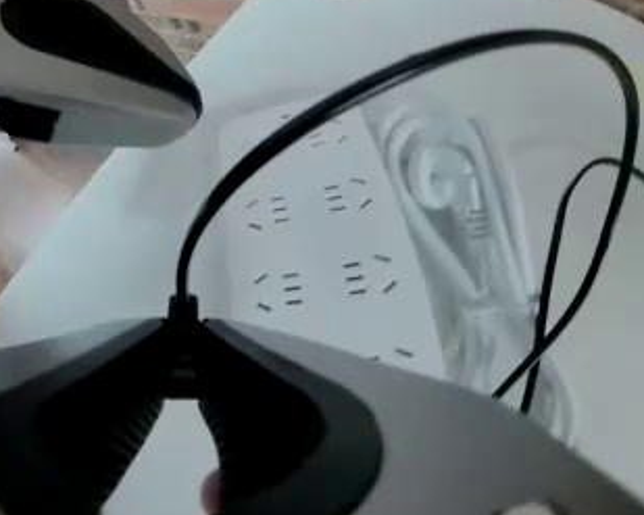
Would the power strip at (349, 242) be farther from the viewpoint than point (34, 247)? (yes/no)
Answer:
no
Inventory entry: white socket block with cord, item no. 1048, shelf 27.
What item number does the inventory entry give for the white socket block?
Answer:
Item no. 1048.
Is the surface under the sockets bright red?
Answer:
No, the surface is white.
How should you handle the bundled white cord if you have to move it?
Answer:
Gently, keeping it coiled and not tugging it.
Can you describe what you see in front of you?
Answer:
A white power strip with several groups of sockets lies on a white surface, with its white cord coiled up beside it. A black cable loops across the view, and dark and grey gripper parts fill the lower edge and the upper left corner.
